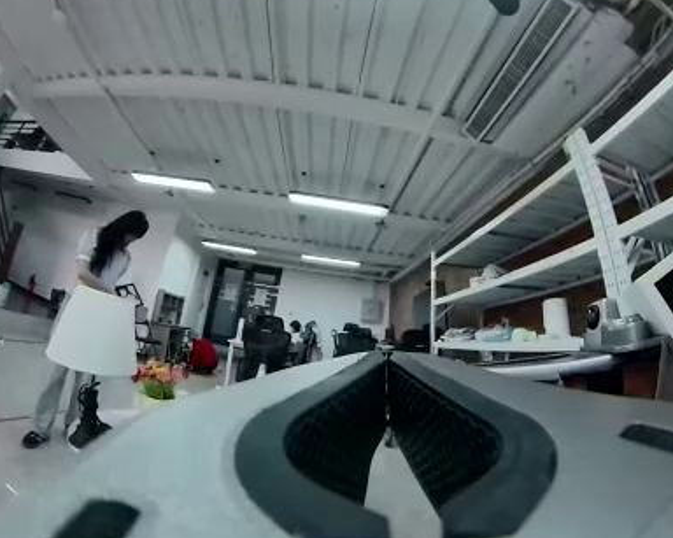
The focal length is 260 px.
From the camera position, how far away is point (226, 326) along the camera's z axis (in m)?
6.023

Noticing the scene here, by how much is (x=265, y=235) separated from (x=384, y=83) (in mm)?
4568

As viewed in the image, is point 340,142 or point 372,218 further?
point 372,218

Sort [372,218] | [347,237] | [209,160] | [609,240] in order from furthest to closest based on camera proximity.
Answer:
[347,237]
[372,218]
[209,160]
[609,240]

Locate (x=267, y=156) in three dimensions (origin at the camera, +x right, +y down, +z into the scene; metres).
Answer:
(-0.921, -1.403, 3.199)

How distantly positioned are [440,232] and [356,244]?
6.429 ft

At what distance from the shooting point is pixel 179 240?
545.1cm

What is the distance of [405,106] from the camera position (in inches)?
81.16

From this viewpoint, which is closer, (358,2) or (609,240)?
(609,240)

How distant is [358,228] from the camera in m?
4.956

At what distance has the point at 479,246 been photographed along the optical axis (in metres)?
2.200

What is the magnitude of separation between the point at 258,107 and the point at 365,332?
161.06 inches

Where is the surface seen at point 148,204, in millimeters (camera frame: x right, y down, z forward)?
(-4073, -1239, 5129)

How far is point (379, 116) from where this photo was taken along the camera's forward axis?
2017 mm

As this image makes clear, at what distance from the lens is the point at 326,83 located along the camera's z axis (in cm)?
198.4

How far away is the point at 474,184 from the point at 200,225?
566.2 cm

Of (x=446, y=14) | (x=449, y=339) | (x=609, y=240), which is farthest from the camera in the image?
(x=449, y=339)

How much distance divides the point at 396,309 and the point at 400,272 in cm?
87.3

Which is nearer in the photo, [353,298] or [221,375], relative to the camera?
[221,375]

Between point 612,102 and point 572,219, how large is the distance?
3.123ft

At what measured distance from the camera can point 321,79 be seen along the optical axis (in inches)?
77.06

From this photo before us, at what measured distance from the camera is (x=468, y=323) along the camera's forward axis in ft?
10.092

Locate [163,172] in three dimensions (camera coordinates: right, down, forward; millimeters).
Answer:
(-2832, -1440, 3830)
